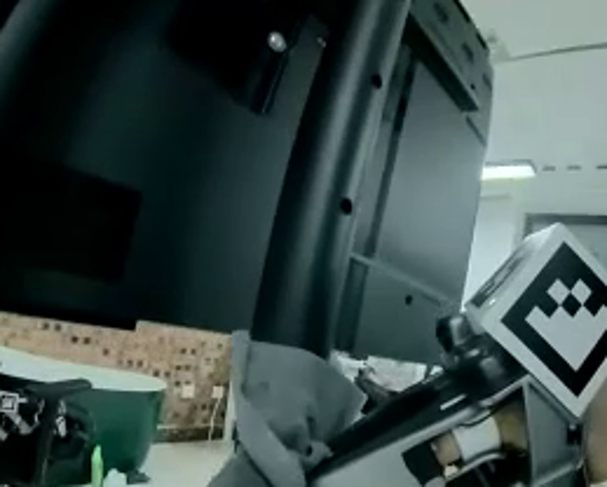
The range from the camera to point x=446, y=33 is 39.1 cm.
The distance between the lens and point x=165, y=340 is 250.9 cm.
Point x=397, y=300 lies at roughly 40.6 cm from the camera.
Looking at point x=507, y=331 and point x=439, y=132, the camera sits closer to point x=507, y=331.
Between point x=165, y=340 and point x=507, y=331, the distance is 269.3 cm.
